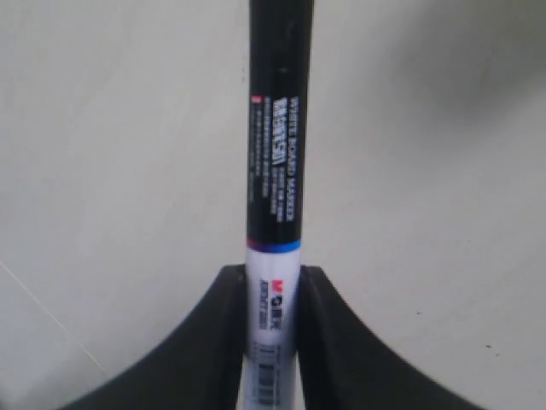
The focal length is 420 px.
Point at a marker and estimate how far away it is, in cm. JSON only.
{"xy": [281, 23], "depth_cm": 8.7}
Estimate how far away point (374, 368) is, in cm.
7.0
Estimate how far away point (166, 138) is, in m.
0.25
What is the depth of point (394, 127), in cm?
18.7
